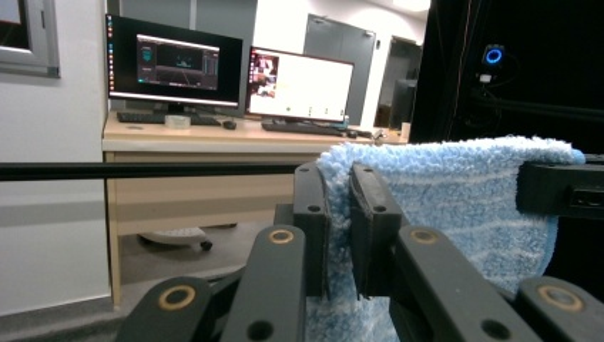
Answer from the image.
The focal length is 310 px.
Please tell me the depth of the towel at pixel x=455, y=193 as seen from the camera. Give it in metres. ~0.134 metres
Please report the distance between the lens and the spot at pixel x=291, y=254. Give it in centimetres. ~6.7 centimetres
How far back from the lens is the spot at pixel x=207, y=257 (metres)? ~1.704 metres
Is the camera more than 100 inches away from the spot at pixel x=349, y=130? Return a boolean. false
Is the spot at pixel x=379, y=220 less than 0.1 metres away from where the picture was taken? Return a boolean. true
